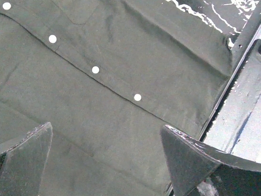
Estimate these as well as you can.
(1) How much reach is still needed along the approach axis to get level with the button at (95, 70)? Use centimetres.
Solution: 17 cm
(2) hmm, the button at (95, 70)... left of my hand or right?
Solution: Left
